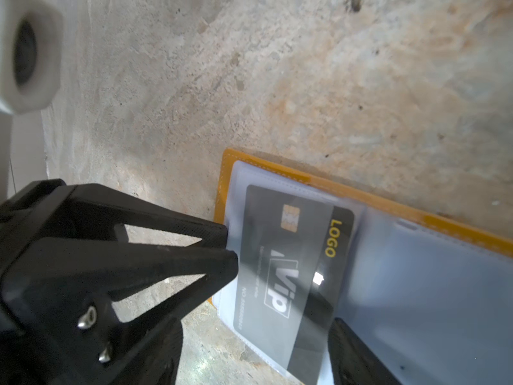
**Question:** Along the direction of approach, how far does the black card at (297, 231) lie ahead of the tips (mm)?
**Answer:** 30 mm

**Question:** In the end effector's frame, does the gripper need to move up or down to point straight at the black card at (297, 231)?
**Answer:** up

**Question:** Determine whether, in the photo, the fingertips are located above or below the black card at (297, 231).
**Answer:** below

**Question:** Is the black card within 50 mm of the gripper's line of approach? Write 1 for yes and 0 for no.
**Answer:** 1

